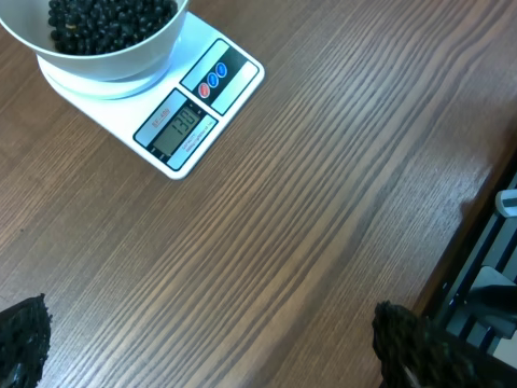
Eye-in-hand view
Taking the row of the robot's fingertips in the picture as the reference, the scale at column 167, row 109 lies above it.
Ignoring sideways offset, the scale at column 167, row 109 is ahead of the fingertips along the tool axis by 10.6 inches.
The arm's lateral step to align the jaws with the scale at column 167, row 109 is 2.0 inches to the left.
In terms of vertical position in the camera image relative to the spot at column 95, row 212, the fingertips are further down.
